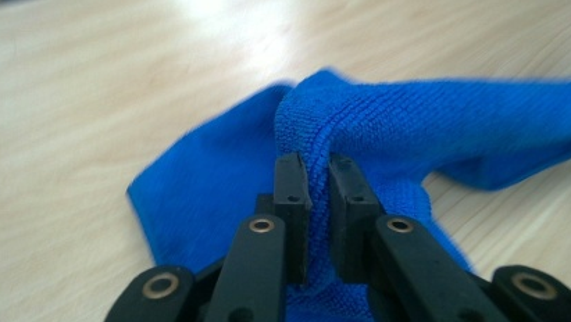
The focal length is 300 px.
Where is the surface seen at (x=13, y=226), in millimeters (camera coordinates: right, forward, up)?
(-144, 157, -35)

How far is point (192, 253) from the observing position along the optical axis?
0.132 meters

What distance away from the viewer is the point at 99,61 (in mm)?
237

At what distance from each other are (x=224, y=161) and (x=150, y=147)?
0.056 meters

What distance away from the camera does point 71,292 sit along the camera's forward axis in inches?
5.49

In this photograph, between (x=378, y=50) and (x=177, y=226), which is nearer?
(x=177, y=226)

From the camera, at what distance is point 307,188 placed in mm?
88

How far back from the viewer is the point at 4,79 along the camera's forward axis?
223 millimetres

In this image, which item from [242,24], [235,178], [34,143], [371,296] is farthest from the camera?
[242,24]

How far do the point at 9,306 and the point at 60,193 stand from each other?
0.058m

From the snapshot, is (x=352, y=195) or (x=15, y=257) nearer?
(x=352, y=195)

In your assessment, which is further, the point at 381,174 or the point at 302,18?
the point at 302,18

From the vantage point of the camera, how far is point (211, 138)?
0.172 m

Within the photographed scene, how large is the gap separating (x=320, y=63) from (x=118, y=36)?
17.5cm

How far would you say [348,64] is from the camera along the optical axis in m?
0.241

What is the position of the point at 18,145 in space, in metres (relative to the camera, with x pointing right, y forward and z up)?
(-0.169, 0.188, 0.010)

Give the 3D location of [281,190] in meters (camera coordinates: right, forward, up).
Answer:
(-0.001, 0.083, -0.008)

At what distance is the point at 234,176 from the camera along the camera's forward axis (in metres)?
0.163

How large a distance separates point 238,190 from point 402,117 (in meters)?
0.087

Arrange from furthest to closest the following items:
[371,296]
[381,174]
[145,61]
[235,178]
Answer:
1. [145,61]
2. [235,178]
3. [381,174]
4. [371,296]

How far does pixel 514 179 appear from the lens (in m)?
0.172

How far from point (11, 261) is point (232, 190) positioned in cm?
11.4

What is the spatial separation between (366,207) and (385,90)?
7.4 cm
